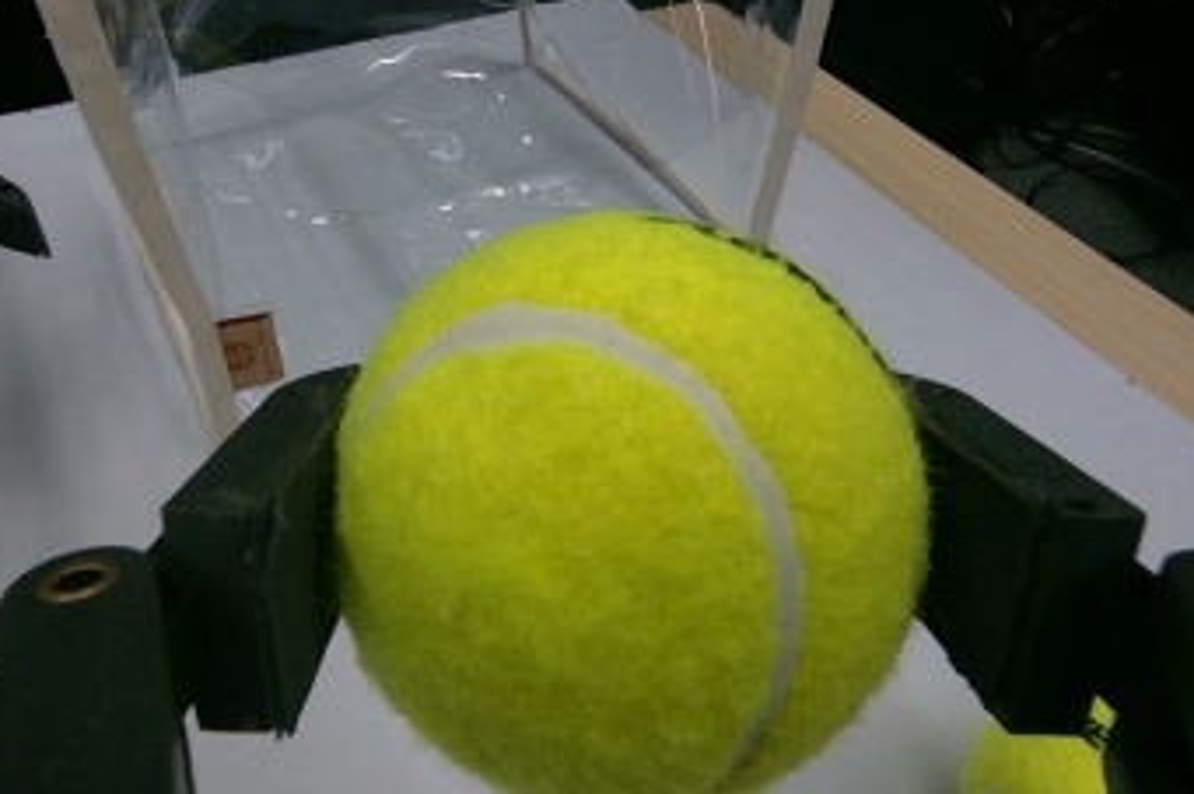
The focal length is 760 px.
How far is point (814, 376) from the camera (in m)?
0.07
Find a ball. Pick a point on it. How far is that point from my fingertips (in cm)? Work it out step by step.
Where the fingertips would meet: pixel (608, 417), depth ≈ 11.2 cm
Ball: pixel (632, 515), depth ≈ 6.3 cm
Ahead = object depth − fingertip depth = 6.3 − 11.2 = -4.9 cm
Right of the fingertips ≈ -0.2 cm
Down from the fingertips ≈ 0.5 cm
Straight-line distance = √(ahead² + right² + down²) = √((-4.9)² + (-0.2)² + 0.5²) = 4.9 cm
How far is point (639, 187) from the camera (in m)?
0.39
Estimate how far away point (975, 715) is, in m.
0.23
